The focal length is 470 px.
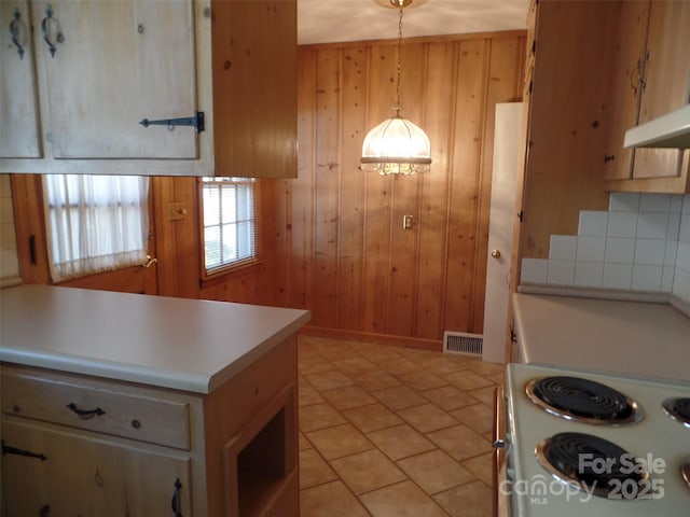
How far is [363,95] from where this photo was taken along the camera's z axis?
4109 mm

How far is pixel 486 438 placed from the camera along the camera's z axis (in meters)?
2.80

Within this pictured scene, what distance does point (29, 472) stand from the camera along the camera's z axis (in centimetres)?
153

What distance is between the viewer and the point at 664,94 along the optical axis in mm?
1455

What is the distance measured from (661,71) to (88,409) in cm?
205

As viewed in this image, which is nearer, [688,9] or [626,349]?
[688,9]

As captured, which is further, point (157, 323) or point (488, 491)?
point (488, 491)

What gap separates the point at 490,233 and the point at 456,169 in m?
0.60

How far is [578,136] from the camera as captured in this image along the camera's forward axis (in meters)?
2.28

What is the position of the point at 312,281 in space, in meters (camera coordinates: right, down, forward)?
(-0.32, 0.22, 4.54)

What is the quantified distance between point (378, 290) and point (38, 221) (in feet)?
9.11

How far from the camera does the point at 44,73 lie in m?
1.59

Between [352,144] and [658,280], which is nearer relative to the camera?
[658,280]

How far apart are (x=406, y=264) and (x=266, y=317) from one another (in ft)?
8.57

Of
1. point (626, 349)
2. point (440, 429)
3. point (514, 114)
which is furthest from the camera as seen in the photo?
point (514, 114)

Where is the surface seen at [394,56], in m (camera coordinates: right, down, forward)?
(0.41, -1.71, 3.99)

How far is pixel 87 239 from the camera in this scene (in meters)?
2.57

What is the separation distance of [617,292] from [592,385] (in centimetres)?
119

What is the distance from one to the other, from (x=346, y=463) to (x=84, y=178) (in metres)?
2.09

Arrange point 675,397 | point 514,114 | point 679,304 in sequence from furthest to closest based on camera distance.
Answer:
point 514,114 → point 679,304 → point 675,397

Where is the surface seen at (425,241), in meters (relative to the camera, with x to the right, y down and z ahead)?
(0.70, -0.15, 4.13)

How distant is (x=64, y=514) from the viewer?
1.52 m

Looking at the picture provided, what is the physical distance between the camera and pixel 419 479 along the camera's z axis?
7.95 ft
